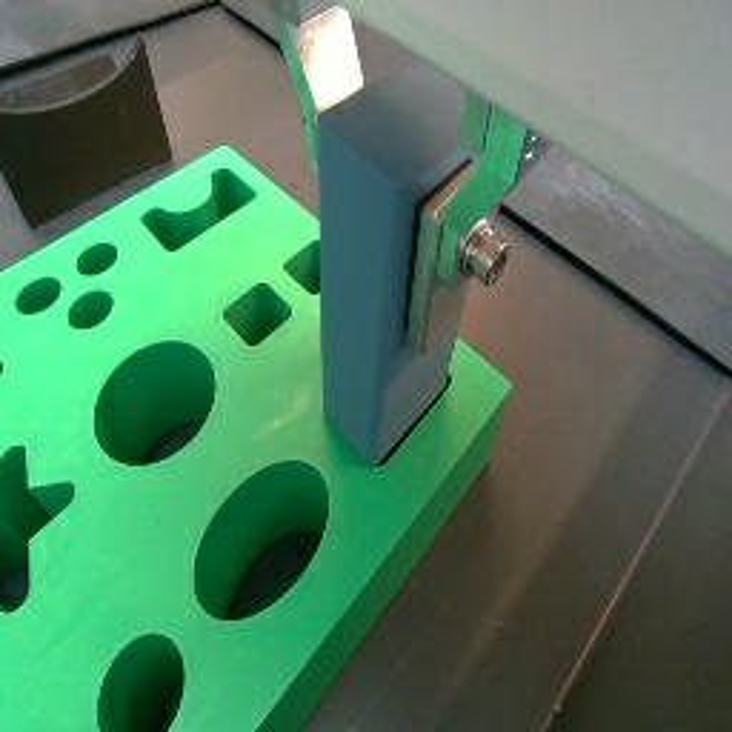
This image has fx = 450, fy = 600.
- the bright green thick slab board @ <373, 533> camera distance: 16.9 cm.
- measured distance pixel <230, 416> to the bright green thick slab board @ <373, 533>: 7.3 cm.
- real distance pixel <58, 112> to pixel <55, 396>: 20.8 cm.
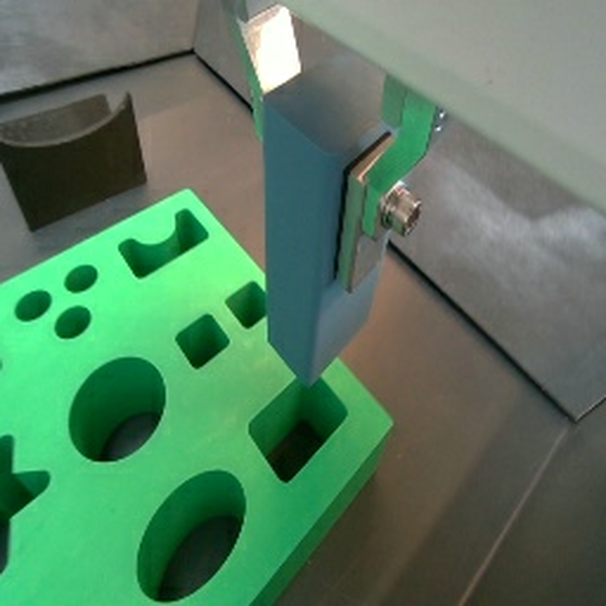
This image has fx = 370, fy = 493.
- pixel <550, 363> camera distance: 29.1 cm.
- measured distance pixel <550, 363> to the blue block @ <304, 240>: 25.5 cm.
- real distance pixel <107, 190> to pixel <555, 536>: 44.4 cm.
